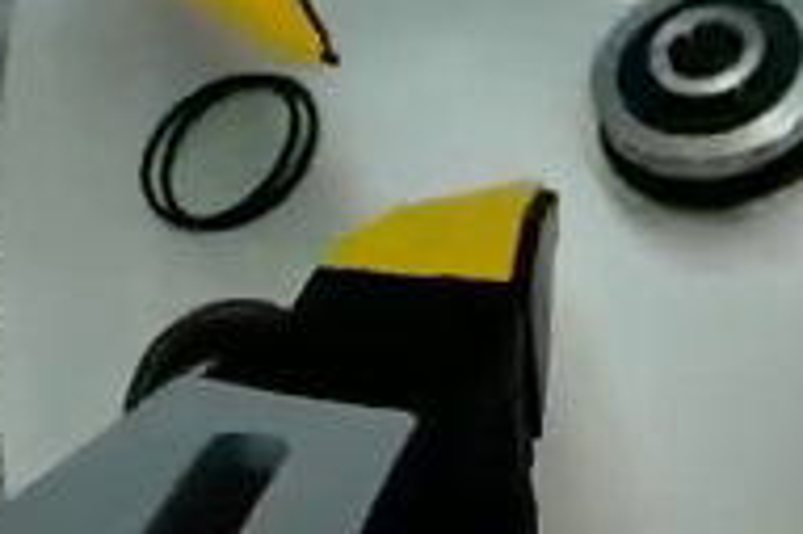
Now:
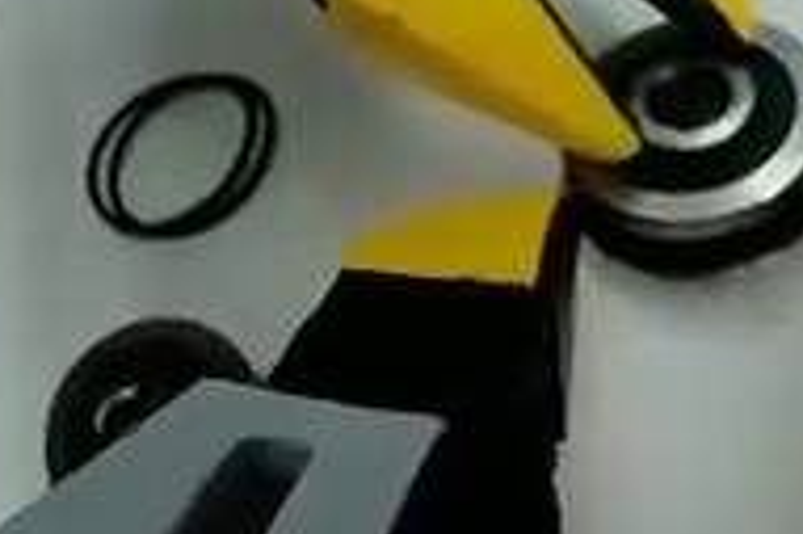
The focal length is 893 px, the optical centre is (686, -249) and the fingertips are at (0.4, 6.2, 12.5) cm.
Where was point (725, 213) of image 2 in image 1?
[742, 151]
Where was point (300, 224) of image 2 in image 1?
[346, 204]
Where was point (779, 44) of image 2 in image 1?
out of view
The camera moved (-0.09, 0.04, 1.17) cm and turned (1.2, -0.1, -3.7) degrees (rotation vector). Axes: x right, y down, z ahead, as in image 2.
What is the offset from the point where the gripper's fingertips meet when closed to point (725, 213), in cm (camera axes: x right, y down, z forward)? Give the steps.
Same point in image 1: (742, 151)
Lens distortion: too large to triangulate
Depth by eye ≈ 11.0 cm
Right of the camera ≈ 0.5 cm
Down from the camera ≈ 6.3 cm
Offset = (right, down, depth) − fingertips = (0.5, 6.3, 11.0) − (0.4, 6.2, 12.5) = (0.1, 0.1, -1.5) cm
Would the fingertips close on that exact spot? yes
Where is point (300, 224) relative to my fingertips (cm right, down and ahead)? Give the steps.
Same point in image 1: (346, 204)
Lens distortion: too large to triangulate
Depth by eye ≈ 13.3 cm
Right of the camera ≈ -6.9 cm
Down from the camera ≈ 8.5 cm
Offset = (right, down, depth) − fingertips = (-6.9, 8.5, 13.3) − (0.4, 6.2, 12.5) = (-7.3, 2.3, 0.8) cm
Would the fingertips close on that exact spot? no
